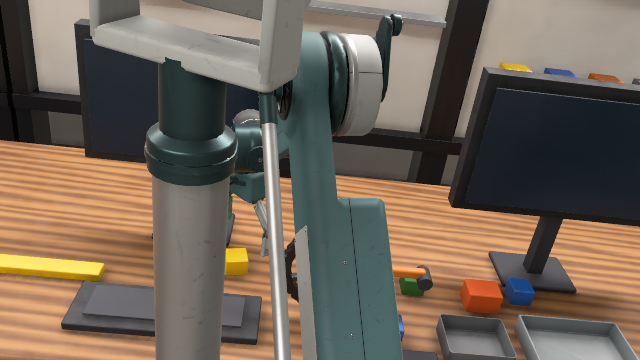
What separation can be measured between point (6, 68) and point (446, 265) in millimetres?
1824

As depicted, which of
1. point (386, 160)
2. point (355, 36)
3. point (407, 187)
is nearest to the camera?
point (355, 36)

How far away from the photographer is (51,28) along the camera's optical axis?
219.3cm

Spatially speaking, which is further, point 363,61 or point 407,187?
point 407,187

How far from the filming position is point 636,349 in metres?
1.468

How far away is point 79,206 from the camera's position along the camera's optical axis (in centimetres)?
171.4

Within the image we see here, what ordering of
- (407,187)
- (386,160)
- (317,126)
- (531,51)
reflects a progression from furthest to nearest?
(386,160)
(531,51)
(407,187)
(317,126)

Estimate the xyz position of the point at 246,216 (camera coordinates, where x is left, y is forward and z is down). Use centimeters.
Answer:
(22.8, 177.8, 11.3)

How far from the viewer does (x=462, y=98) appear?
90.49 inches

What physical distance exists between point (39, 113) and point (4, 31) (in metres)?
0.370

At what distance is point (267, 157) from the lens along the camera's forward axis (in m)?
0.552

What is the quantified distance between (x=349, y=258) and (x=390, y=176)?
323.7cm

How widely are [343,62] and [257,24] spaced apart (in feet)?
5.450

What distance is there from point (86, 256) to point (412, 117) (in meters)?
1.410

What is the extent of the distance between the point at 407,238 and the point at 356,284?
1.234 m

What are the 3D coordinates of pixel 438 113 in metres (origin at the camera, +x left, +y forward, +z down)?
(-0.482, 2.329, -0.271)

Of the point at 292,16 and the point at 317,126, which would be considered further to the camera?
the point at 317,126

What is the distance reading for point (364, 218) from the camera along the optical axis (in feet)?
1.956

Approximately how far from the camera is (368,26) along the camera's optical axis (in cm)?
220.3

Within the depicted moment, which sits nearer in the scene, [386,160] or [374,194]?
[374,194]

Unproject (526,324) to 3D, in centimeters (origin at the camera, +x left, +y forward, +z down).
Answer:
(-52.9, 146.7, 37.0)

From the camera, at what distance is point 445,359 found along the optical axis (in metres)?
1.334

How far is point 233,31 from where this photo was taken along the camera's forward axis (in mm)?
2206
